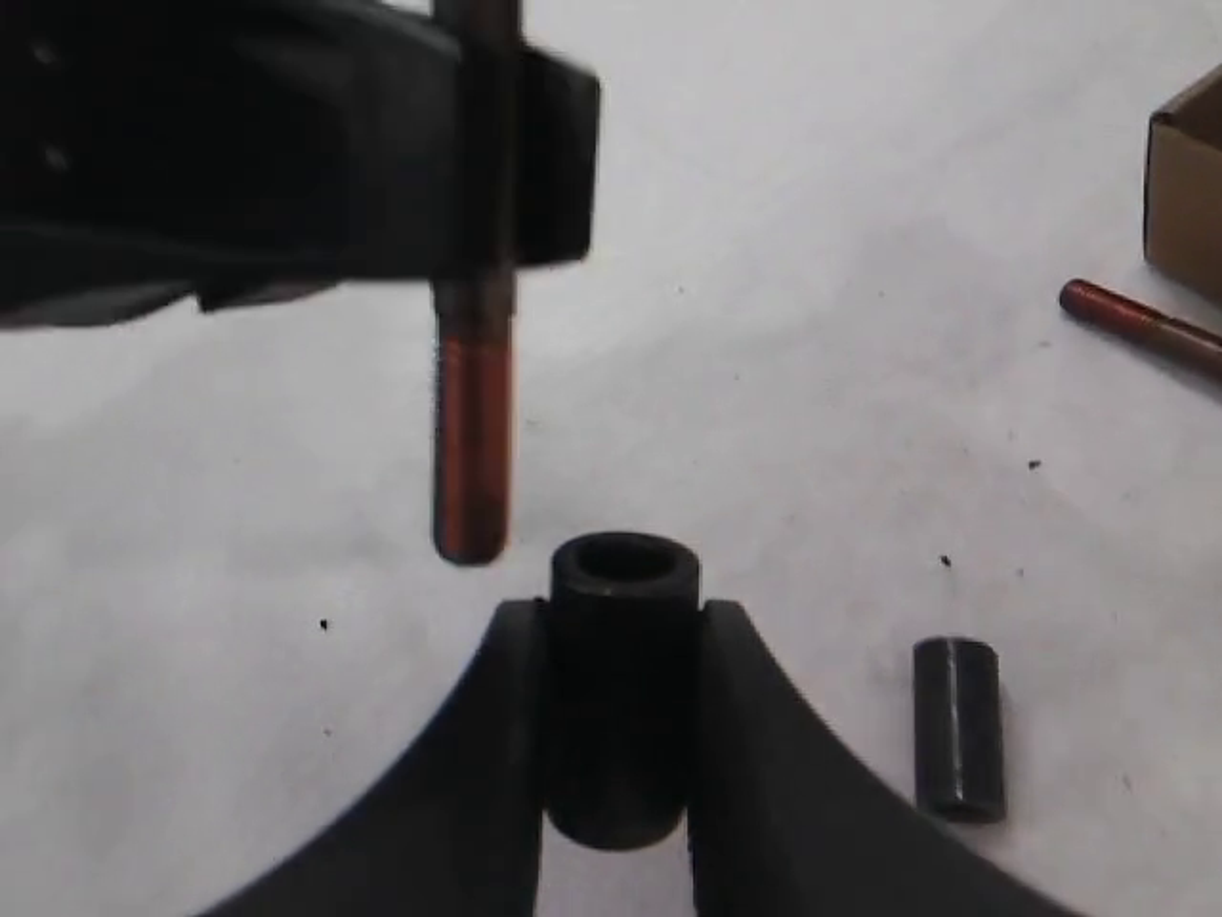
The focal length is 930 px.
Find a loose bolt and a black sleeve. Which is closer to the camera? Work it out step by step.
Loose bolt: pixel (1144, 325), depth ≈ 24.3 cm
Black sleeve: pixel (623, 698), depth ≈ 10.3 cm
Depths: 10.3 < 24.3
Closer: black sleeve
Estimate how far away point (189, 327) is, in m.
0.409
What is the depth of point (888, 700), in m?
0.216
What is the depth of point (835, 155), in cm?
33.0
